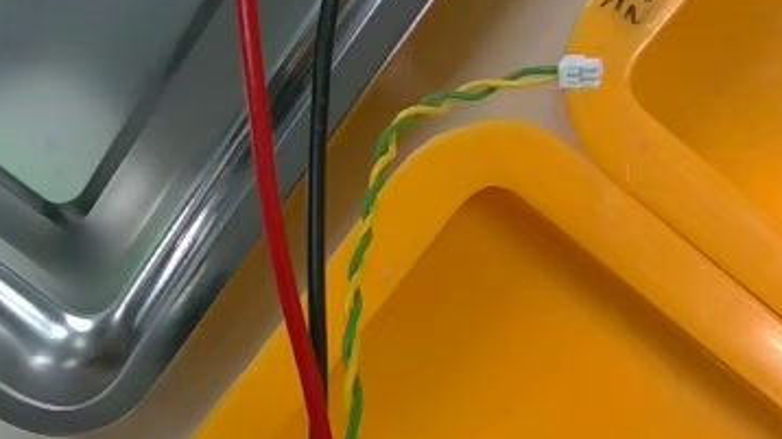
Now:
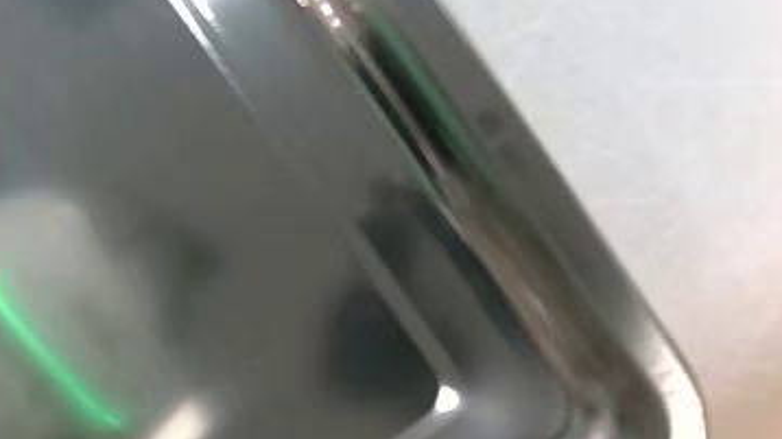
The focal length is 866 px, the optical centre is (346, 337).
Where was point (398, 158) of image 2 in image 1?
out of view
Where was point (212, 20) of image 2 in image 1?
out of view
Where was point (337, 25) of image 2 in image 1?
out of view
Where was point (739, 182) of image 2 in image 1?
out of view
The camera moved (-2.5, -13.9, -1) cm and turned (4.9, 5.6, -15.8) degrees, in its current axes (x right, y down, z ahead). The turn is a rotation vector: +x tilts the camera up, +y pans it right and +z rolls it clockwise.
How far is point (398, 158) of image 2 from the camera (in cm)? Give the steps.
Same point in image 1: out of view, so can't triangulate
Estimated depth ≈ 24.7 cm
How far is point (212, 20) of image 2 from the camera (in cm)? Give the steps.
Same point in image 1: out of view, so can't triangulate
Estimated depth ≈ 24.7 cm
